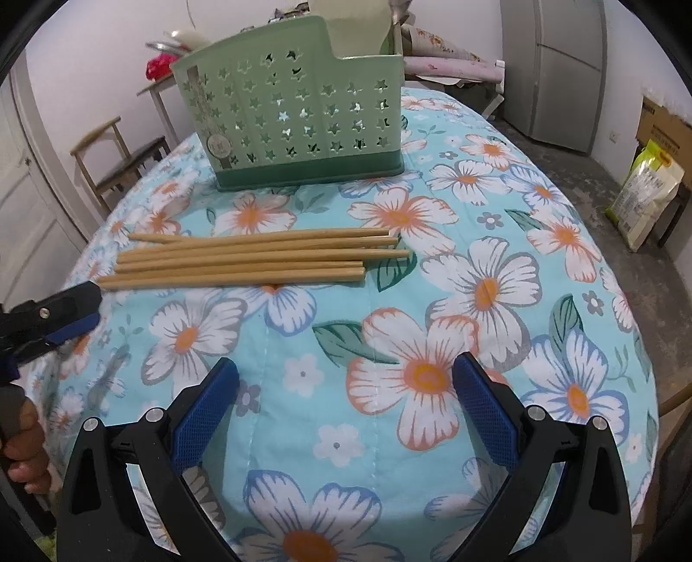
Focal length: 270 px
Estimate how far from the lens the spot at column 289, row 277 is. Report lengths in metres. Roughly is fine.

Roughly 0.14 m from the viewpoint.

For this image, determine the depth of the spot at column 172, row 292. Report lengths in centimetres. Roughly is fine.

Estimated at 15 cm.

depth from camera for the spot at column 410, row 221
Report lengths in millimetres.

I'd say 161 mm.

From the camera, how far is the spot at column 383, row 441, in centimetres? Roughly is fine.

Roughly 9 cm from the viewpoint.

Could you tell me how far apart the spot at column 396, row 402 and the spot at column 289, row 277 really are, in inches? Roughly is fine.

Somewhere around 3 in.

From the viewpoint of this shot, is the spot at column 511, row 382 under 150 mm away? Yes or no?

Yes.

